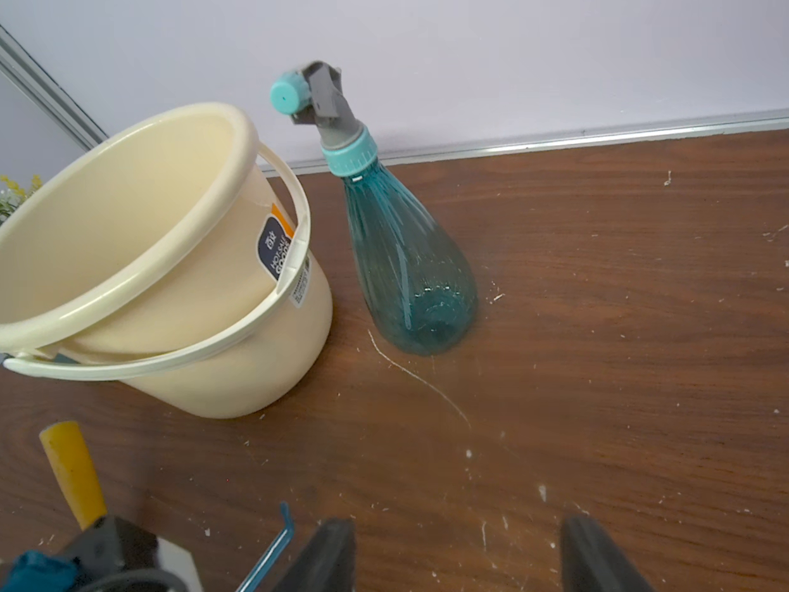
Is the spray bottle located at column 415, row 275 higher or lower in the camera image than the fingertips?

higher

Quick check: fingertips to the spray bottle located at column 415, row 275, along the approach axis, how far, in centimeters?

23.1

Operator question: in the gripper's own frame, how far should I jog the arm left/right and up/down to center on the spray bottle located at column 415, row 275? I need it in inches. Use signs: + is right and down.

[-0.8, 1.6]

